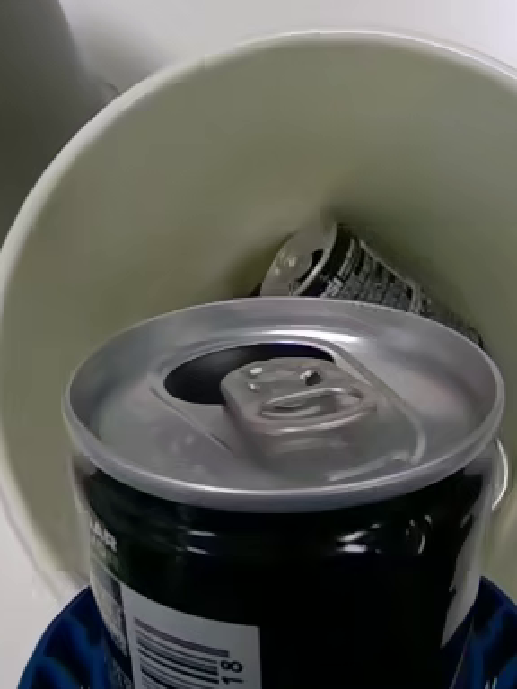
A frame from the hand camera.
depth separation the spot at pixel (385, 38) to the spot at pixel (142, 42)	279 mm.
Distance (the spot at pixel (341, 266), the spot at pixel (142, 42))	289 mm.
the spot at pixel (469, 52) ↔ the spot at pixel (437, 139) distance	38 mm.
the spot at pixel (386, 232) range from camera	325 mm.
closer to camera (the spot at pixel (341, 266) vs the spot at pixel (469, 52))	The spot at pixel (469, 52).
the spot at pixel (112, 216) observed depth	259 mm.
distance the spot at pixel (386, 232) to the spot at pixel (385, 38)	109 mm.
